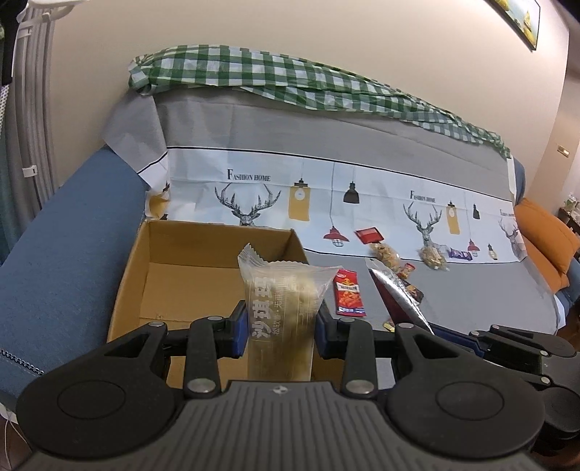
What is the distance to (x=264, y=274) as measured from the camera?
0.422 ft

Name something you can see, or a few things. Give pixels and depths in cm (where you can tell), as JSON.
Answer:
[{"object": "red packet", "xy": [349, 292], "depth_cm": 57.6}, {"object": "red pouch", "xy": [370, 236], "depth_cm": 77.4}, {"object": "open cardboard box", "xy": [203, 246], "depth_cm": 48.2}, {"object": "clear-wrapped beige pastry packet", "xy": [281, 308]}]

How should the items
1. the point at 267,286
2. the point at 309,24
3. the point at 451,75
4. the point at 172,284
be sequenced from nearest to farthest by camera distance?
the point at 267,286 < the point at 172,284 < the point at 309,24 < the point at 451,75

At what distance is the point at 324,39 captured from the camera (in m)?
0.67

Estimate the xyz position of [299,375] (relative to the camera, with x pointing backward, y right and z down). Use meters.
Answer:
(-0.131, 0.009, 0.071)

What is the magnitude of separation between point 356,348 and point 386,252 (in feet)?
2.15

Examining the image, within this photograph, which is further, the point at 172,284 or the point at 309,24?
the point at 309,24

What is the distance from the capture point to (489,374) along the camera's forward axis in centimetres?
5.0

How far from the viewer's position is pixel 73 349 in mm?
214

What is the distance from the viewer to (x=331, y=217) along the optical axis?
78.4 centimetres

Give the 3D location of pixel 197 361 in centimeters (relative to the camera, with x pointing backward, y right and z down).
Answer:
(-6.9, -2.4, 3.4)

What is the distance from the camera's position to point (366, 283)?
618mm

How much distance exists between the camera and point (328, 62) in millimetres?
721

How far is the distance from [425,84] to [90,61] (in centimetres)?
118.5

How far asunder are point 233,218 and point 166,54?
0.49 m

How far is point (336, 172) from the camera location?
2.546 ft

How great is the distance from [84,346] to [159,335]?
257mm

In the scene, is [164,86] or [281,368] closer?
[281,368]
